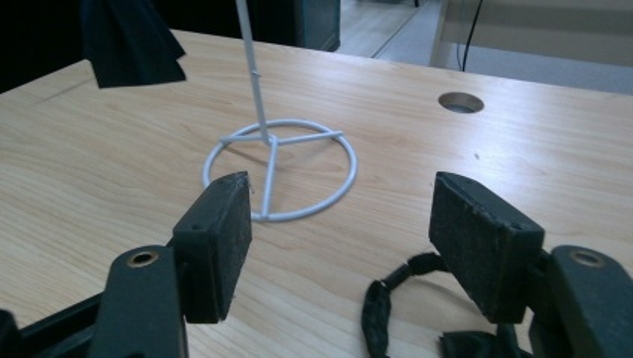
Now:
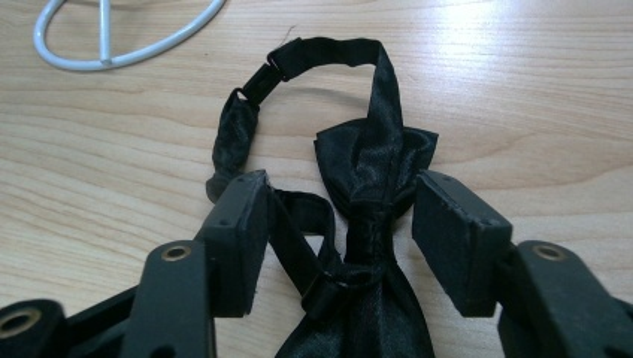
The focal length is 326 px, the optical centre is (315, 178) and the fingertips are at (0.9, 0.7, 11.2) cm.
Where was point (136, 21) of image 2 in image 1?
[281, 181]
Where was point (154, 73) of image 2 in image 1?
[299, 235]
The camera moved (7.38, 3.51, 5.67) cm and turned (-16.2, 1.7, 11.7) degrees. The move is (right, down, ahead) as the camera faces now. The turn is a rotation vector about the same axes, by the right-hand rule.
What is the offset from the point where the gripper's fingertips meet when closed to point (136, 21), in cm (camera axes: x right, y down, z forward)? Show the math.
In image 1: (281, 181)
Lens distortion: small
Without the rotation = (281, 181) rotated by (16.2, -1.7, -11.7) degrees = (262, 95)
Parallax in x = 262 − 136 = 126 px
Pixels from centre = 262 − 315 = -53 px
Depth = (focal length × move right − pixels from centre × move ahead) ÷ parallax = (326 × 7.38 − (-53) × 5.67) ÷ 126 = (2405.88 − (-300.51)) ÷ 126 = 2706.39 ÷ 126 = 21.5 cm
Right of the camera ≈ -12.0 cm
Down from the camera ≈ -10.5 cm
From the fingertips = (right, down, depth) − fingertips = (-12.0, -10.5, 21.5) − (0.9, 0.7, 11.2) = (-12.9, -11.2, 10.3) cm
Is that point where the fingertips would close? no
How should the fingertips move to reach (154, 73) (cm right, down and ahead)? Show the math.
In image 1: (299, 235)
Lens distortion: small
Without the rotation = (299, 235) rotated by (16.2, -1.7, -11.7) degrees = (292, 146)
Parallax in x = 292 − 154 = 138 px
Pixels from centre = 292 − 315 = -23 px
Depth = (focal length × move right − pixels from centre × move ahead) ÷ parallax = (326 × 7.38 − (-23) × 5.67) ÷ 138 = (2405.88 − (-130.41)) ÷ 138 = 2536.29 ÷ 138 = 18.4 cm
Right of the camera = (x − centre x) × depth ÷ focal length = (154 − 315) × 18.4 ÷ 326 = -9.1 cm
Down from the camera = (y − centre y) × depth ÷ focal length = (73 − 178) × 18.4 ÷ 326 = -5.9 cm
From the fingertips = (right, down, depth) − fingertips = (-9.1, -5.9, 18.4) − (0.9, 0.7, 11.2) = (-10.0, -6.6, 7.2) cm
Is that point where the fingertips would close? no
